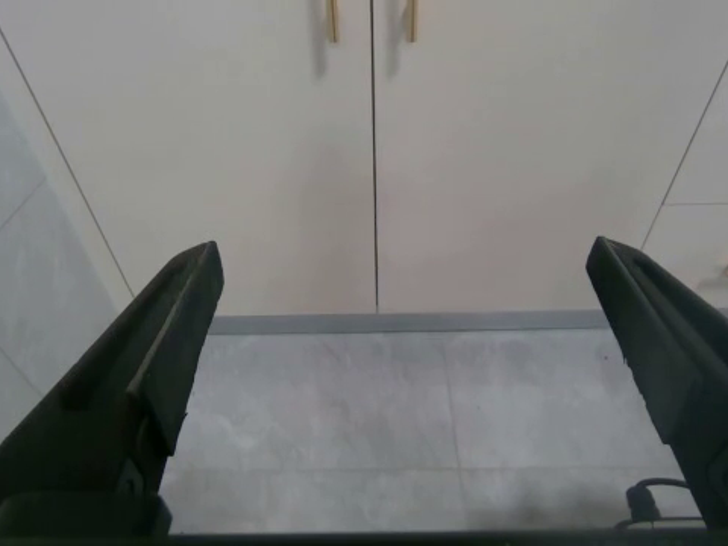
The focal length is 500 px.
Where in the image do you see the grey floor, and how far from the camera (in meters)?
(404, 440), 0.839 meters

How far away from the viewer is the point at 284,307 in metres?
0.885

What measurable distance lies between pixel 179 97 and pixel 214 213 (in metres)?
0.179

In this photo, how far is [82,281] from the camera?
767 mm

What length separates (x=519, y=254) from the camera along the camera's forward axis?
31.39 inches

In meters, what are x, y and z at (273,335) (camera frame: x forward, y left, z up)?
(1.011, 0.183, -0.128)

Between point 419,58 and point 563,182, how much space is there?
281mm

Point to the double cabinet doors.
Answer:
(525, 152)

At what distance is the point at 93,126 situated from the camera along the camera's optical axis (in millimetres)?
635

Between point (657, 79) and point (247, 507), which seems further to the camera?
point (247, 507)

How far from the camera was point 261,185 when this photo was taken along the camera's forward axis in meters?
0.702

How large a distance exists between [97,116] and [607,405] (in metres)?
0.922

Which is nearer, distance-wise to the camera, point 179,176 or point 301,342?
point 179,176

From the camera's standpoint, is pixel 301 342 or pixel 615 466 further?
pixel 301 342

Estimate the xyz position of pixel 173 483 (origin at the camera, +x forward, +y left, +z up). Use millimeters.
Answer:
(799, 310, -343)

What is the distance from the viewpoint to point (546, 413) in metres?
0.860

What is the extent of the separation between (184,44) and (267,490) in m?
0.654

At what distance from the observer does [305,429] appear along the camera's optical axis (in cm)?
86.3

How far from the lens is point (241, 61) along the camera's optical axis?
0.579 m
